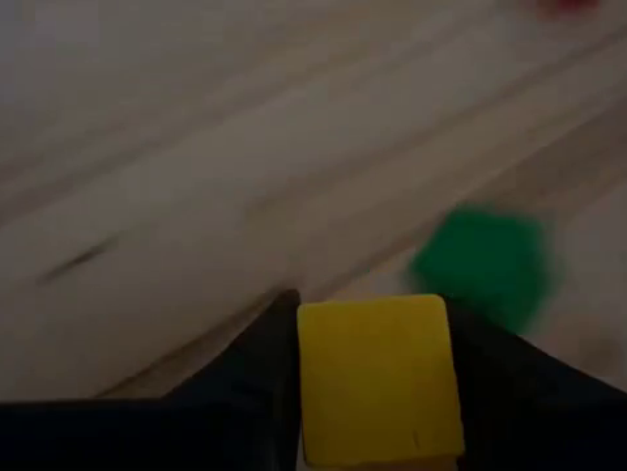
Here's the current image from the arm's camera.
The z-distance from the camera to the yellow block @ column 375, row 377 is 7.8 centimeters.
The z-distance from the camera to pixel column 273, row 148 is 14.9 centimeters.
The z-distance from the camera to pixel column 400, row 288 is 13.3 centimeters.
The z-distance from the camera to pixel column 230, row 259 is 13.4 centimeters.
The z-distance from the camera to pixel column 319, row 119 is 15.4 centimeters.
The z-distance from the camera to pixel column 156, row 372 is 12.1 centimeters.
